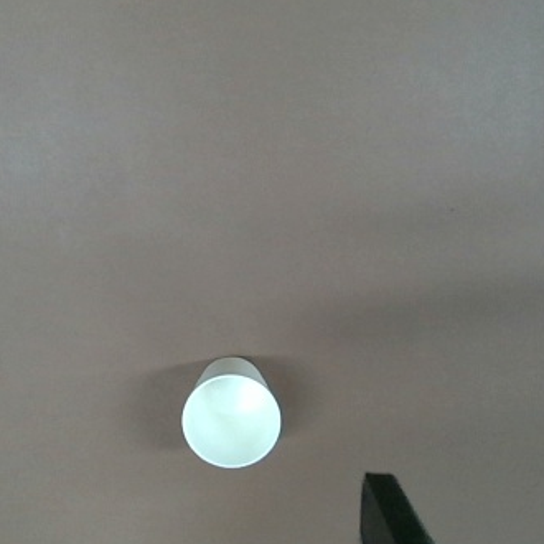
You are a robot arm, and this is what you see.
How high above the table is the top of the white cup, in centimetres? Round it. 9 cm
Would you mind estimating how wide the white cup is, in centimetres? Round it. 7 cm
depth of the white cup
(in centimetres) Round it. 50 cm
